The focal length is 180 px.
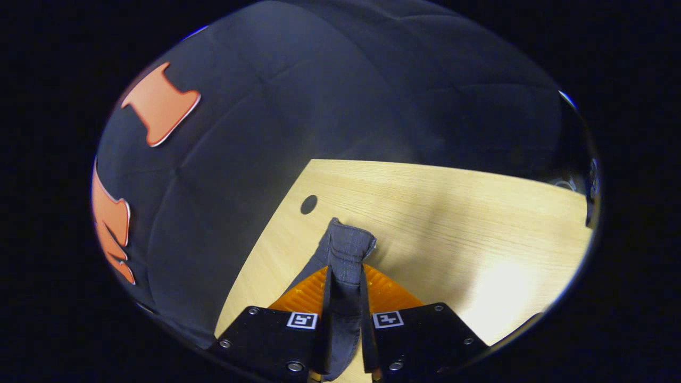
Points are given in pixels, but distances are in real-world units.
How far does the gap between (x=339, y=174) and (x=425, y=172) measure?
0.17 m

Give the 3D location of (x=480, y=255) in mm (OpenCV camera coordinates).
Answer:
(131, 64, 112)

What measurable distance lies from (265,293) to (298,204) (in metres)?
0.22

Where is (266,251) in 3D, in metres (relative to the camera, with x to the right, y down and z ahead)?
(-0.161, 0.137, 0.325)

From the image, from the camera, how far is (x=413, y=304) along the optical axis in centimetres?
7.7

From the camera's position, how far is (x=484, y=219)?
0.13m

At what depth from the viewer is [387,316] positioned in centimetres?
6.2

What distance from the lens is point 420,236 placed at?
168mm

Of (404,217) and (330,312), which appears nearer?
(330,312)

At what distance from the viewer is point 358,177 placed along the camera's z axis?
0.945ft

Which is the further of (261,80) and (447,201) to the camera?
(261,80)

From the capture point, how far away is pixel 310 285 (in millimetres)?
104

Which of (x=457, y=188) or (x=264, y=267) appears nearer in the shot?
(x=457, y=188)

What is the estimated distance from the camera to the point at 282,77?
0.869 ft

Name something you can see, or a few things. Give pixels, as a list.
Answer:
- jeans (347,250)

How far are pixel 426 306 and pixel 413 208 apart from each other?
0.476 feet

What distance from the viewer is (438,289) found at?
118 millimetres

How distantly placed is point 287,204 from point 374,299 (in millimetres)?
325
